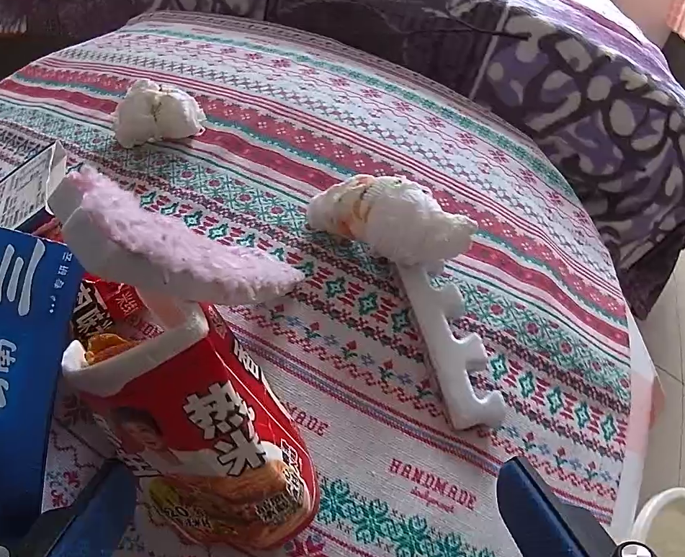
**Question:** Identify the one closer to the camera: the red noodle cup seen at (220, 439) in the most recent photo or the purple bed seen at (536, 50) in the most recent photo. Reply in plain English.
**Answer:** The red noodle cup is in front.

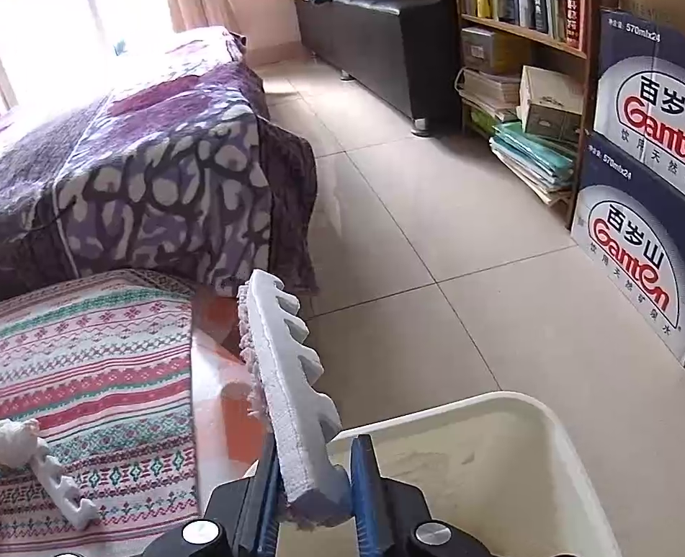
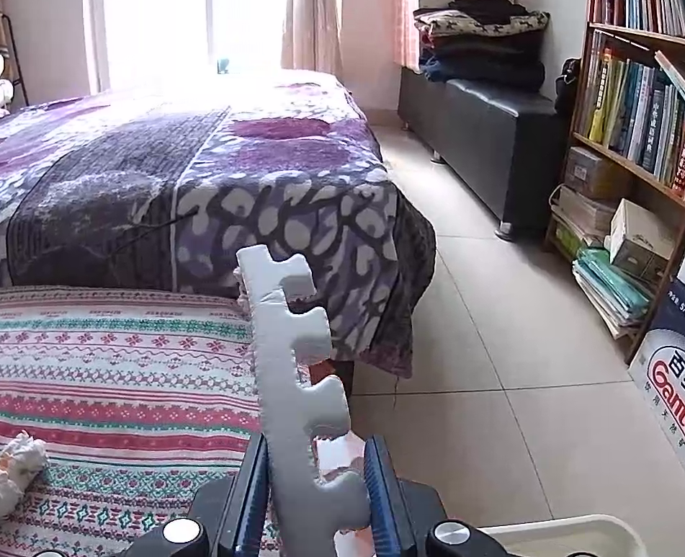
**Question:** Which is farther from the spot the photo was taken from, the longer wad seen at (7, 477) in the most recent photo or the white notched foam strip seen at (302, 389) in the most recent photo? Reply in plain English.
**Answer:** The longer wad lies farther out.

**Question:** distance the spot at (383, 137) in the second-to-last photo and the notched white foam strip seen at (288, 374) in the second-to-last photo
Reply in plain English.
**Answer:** It comes to 1.207 metres.

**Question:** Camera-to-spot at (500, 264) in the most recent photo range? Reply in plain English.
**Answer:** Around 1.112 metres.

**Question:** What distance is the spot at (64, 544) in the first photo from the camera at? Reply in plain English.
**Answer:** Close to 0.061 metres.

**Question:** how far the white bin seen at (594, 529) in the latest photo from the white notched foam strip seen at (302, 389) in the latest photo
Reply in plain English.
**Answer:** Around 0.292 metres.

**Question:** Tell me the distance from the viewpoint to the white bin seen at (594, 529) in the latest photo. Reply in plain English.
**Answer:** 0.258 metres, roughly.

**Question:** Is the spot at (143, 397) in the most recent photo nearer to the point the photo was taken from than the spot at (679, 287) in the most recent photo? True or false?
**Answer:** true

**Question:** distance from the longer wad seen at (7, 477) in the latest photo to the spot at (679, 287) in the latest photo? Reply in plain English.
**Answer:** Close to 0.969 metres.

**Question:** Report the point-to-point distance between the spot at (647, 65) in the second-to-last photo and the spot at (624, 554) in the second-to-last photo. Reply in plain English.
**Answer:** The distance is about 0.663 metres.

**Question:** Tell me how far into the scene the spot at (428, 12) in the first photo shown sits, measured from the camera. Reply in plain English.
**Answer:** 0.408 metres or so.

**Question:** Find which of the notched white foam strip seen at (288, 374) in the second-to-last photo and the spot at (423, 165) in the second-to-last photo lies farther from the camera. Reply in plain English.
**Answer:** The more distant is the spot at (423, 165) in the second-to-last photo.

